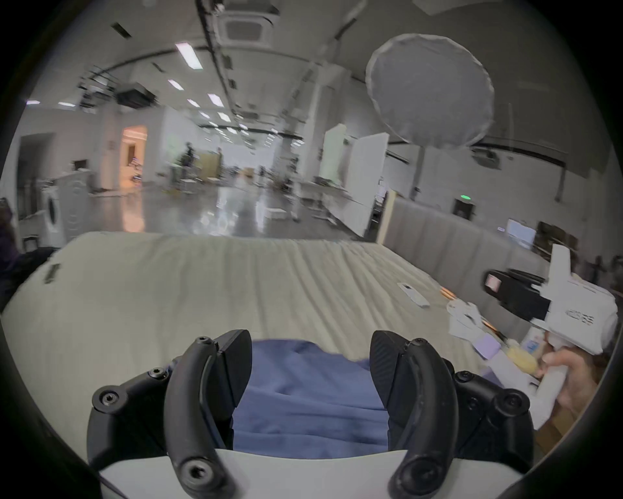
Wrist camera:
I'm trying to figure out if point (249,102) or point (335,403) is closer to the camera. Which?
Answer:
point (335,403)
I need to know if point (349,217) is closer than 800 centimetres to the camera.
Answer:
yes
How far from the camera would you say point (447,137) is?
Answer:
87 centimetres
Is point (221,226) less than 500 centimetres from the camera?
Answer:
yes
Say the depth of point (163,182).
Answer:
435 centimetres
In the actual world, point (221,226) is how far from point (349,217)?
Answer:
227 centimetres
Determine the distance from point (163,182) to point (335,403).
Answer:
670 centimetres
